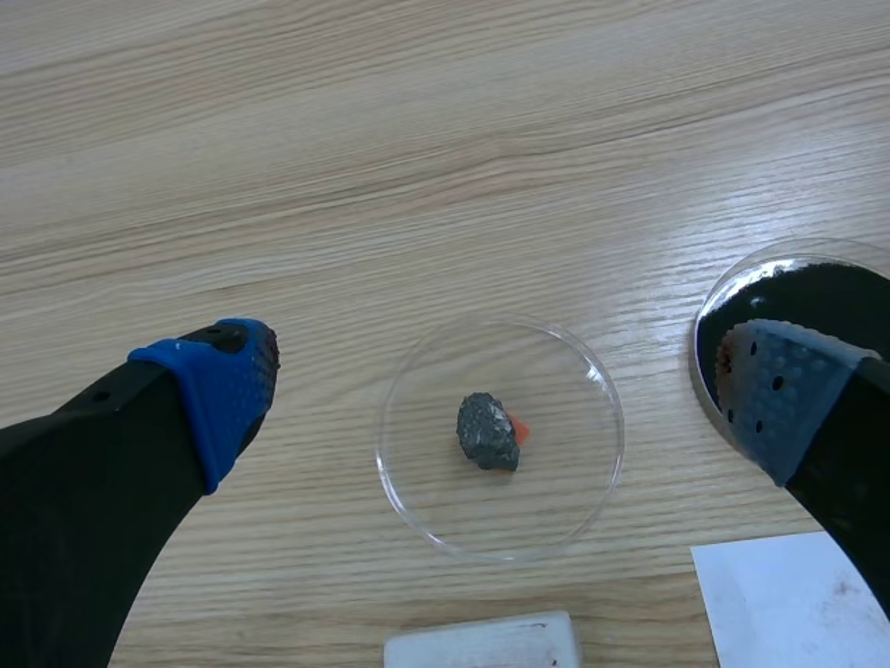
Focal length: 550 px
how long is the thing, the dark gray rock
2.7 centimeters

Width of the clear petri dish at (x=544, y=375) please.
9.3 centimeters

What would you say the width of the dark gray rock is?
1.9 centimeters

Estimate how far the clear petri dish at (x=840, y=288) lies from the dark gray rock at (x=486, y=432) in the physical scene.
14.1 centimeters

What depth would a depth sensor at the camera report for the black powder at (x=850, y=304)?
19.6 centimeters

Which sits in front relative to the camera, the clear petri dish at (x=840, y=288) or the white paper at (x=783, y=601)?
The white paper

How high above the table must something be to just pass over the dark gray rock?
2.2 centimeters

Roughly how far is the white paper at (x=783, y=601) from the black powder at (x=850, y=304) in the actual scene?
10.7 centimeters

